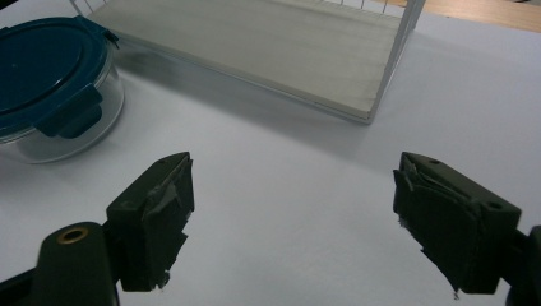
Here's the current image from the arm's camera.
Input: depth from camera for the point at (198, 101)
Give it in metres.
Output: Around 0.290 m.
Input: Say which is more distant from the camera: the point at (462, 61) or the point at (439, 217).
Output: Farther: the point at (462, 61)
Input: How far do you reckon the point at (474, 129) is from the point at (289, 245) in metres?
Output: Best guess: 0.194 m.
